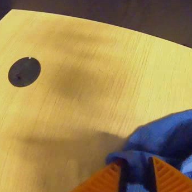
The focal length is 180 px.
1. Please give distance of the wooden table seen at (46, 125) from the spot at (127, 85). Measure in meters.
0.131 meters
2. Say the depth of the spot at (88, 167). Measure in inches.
8.2 inches
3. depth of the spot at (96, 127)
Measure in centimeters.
23.2 centimeters
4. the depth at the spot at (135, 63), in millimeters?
269 millimeters
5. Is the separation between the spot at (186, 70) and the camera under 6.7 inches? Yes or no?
no
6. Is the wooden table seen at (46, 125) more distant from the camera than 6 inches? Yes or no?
yes
